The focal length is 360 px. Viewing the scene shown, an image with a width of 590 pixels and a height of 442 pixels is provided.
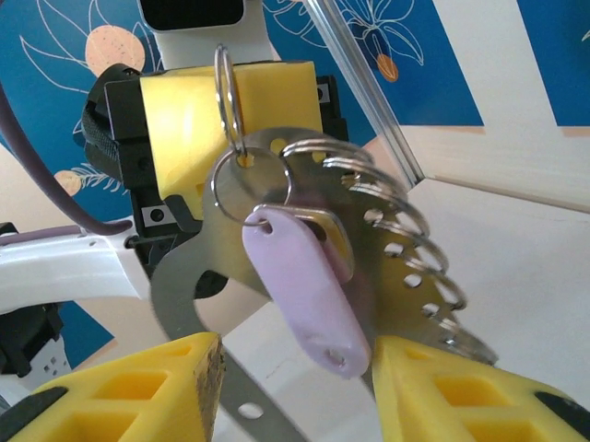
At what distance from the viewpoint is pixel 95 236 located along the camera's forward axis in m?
0.282

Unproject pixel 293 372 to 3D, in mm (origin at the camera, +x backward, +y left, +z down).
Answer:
(-578, -1, 243)

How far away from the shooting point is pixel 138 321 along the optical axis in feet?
2.587

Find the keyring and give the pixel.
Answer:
(292, 285)

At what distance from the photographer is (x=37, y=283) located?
0.288 meters

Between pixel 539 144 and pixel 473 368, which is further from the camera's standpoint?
pixel 539 144

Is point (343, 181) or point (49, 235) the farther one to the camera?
point (49, 235)

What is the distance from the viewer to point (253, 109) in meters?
0.081

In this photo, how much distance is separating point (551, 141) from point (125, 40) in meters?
0.721

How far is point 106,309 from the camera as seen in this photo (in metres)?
0.765

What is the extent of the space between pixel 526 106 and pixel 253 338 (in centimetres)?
60.3

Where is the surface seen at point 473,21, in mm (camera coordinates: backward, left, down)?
(-475, -239, -264)

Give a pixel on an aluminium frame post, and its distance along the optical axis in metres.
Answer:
[359,92], 0.796 metres

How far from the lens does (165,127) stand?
0.303ft

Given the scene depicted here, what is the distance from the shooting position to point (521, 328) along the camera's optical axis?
42.0 centimetres

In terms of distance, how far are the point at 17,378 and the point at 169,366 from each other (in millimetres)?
388

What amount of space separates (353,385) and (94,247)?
0.381 metres

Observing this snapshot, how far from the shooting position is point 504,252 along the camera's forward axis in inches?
20.62

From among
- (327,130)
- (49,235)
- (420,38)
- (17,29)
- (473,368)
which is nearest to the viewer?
(473,368)
